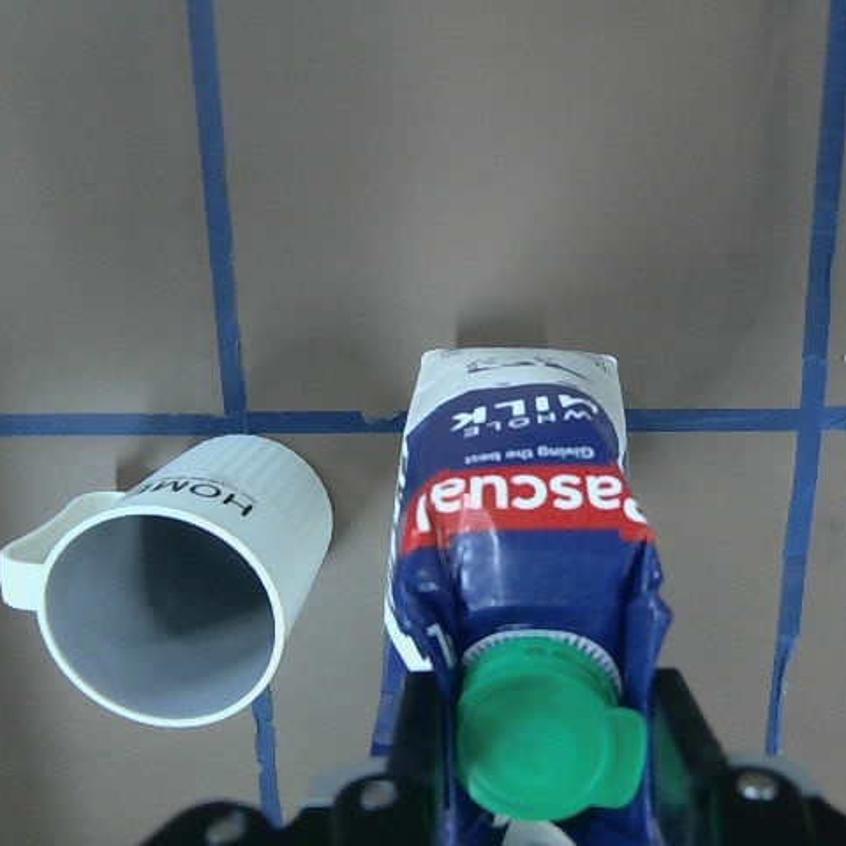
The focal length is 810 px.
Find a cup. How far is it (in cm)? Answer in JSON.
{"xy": [166, 589], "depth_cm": 34.6}
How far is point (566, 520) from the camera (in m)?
0.153
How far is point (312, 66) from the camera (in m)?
0.316
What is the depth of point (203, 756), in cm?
40.0
